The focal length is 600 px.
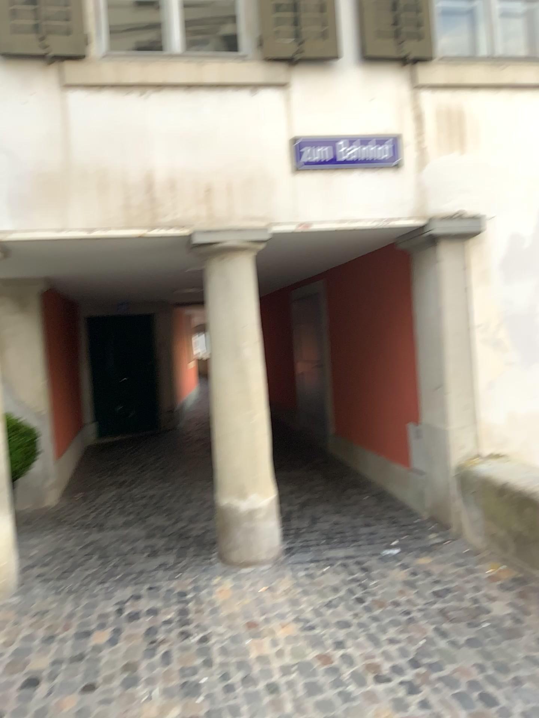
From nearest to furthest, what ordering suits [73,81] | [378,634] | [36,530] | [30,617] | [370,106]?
[378,634], [30,617], [73,81], [370,106], [36,530]

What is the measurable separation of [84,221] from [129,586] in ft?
7.56

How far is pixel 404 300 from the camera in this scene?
471 cm

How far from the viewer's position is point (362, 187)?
13.5 feet

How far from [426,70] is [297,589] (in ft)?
11.7

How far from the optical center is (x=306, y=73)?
4.02 meters

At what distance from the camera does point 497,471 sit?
403 centimetres

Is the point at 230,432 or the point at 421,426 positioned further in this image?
the point at 421,426

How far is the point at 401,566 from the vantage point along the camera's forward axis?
384 cm

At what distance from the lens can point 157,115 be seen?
3838 millimetres

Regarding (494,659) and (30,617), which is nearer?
(494,659)

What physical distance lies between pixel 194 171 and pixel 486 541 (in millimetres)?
3038

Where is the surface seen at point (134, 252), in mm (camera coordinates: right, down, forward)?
(-955, -735, 4215)

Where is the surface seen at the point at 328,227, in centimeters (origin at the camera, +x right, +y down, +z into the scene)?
(40, -89, 410)

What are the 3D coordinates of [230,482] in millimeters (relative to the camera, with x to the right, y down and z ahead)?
(-269, 837, 3994)

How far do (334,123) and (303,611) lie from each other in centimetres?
310

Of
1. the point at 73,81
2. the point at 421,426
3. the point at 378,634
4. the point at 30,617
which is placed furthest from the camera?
the point at 421,426

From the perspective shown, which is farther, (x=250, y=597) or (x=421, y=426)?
(x=421, y=426)

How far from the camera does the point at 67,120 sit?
3.72 metres

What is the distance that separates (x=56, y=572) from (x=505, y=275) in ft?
12.2

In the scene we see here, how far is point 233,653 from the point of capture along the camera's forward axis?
2.93m

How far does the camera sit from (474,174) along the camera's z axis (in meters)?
4.27

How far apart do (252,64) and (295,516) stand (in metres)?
3.39
